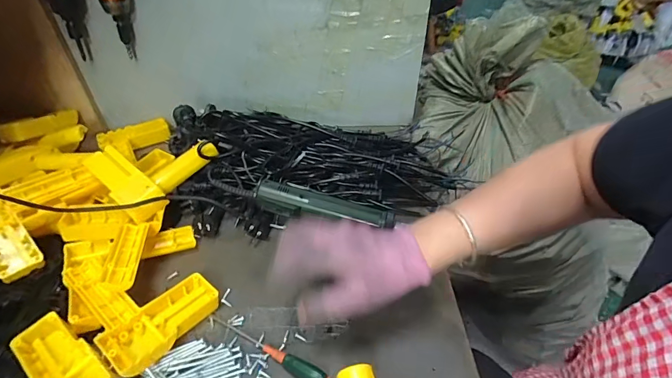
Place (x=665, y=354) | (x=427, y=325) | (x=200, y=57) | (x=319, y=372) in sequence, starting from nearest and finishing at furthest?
1. (x=665, y=354)
2. (x=319, y=372)
3. (x=427, y=325)
4. (x=200, y=57)

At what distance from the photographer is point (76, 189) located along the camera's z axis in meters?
0.482

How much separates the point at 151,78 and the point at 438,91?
0.554 metres

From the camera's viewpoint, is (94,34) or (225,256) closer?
(225,256)

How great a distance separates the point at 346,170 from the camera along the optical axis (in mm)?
575

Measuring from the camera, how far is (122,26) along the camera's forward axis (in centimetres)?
57.4

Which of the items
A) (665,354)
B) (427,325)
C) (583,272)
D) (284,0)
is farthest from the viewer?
(583,272)

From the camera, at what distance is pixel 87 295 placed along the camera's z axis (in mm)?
398

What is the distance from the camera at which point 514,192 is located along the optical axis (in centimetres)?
37.5

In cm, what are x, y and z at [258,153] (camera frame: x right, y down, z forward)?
(-12.2, -5.7, 58.3)

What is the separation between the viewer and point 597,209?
0.381 metres

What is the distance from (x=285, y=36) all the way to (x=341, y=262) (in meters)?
0.430

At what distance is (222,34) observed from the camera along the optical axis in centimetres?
62.3

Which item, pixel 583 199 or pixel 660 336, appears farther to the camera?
pixel 583 199

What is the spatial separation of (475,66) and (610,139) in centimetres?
43.2

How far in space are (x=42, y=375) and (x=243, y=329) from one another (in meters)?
0.188

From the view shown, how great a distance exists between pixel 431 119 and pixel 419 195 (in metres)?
0.244

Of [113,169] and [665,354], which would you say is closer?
[665,354]

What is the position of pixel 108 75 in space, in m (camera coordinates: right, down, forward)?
(-0.395, -0.197, 0.640)

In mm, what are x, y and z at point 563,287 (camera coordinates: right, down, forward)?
(480, 207, 785)

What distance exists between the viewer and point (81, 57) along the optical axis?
24.07 inches

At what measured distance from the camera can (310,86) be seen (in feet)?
2.206

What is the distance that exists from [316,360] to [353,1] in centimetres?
51.1
